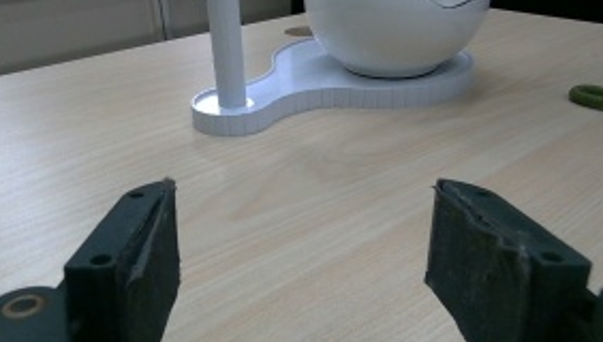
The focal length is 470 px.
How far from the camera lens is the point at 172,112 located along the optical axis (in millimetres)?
341

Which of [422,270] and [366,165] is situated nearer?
[422,270]

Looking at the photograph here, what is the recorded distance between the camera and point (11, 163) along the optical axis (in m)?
0.273

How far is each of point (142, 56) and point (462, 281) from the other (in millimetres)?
450

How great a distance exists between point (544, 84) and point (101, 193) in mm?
338

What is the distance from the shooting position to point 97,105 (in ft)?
1.164

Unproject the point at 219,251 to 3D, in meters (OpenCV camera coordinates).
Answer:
(-0.036, 0.035, 0.202)

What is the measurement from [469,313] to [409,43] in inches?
10.21

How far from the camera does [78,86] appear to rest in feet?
1.299

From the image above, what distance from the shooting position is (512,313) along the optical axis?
7.5 centimetres

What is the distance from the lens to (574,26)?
0.536 metres

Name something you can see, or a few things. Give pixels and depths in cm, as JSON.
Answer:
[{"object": "bowl", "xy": [394, 20], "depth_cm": 30.7}, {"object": "post", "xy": [223, 9], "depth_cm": 28.3}]

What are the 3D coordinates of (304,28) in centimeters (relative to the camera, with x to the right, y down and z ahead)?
(0.3, -16.9, 55.8)

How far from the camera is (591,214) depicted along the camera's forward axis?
0.227 m

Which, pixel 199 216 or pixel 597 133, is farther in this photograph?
pixel 597 133

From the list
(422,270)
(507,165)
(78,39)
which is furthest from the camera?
(78,39)

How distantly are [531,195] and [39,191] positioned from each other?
0.851ft

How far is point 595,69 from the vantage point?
0.411 metres
